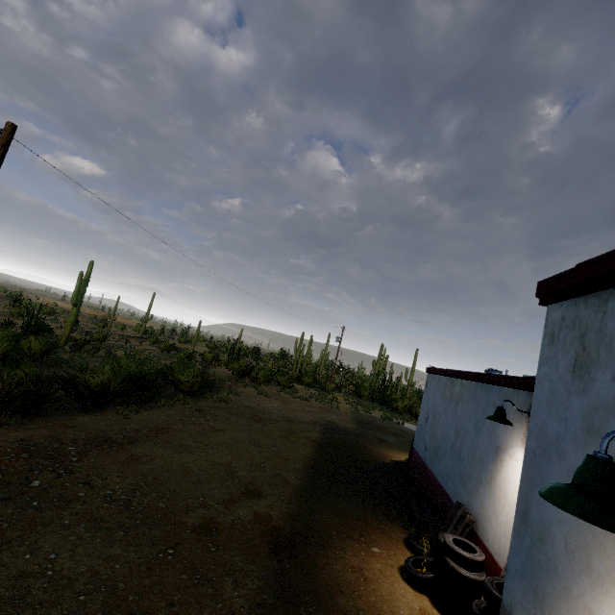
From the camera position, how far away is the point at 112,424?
33.2 ft

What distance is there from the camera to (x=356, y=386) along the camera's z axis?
169ft

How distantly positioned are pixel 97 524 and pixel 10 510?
4.57 ft

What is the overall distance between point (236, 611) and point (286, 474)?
503 centimetres

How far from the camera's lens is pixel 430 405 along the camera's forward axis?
477 inches

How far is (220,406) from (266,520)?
1047cm

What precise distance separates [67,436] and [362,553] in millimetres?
8195

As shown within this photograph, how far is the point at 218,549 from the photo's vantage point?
537 cm

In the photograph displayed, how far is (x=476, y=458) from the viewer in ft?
24.2

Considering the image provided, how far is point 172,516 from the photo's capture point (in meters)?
5.92

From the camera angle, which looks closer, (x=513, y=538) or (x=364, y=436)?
(x=513, y=538)

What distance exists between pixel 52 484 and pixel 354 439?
12145 mm

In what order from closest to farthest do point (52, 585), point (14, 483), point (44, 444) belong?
point (52, 585) → point (14, 483) → point (44, 444)

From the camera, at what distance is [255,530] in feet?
20.1

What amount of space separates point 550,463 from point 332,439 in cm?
1254

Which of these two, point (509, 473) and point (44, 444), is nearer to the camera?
point (509, 473)

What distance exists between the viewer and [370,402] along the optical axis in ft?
121

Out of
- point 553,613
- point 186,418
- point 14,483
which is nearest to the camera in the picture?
point 553,613

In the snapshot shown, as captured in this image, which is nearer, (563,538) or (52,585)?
(563,538)

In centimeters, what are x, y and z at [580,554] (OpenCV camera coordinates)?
(191, 173, 215)

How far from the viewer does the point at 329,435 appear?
14.6 metres

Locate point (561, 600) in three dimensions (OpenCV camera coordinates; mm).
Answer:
(1837, 2115, 2223)

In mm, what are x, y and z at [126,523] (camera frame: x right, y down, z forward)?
(-3187, 3796, 5410)
